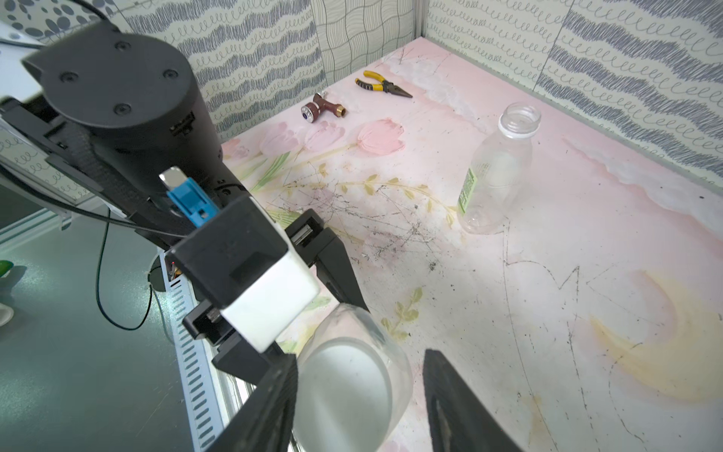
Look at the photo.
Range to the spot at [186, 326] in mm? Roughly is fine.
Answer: The depth is 146 mm.
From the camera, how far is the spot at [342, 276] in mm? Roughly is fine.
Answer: It's roughly 175 mm from the lens.
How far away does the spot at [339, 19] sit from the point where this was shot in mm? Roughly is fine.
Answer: 653 mm.
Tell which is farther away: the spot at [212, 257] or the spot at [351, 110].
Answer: The spot at [351, 110] is further away.
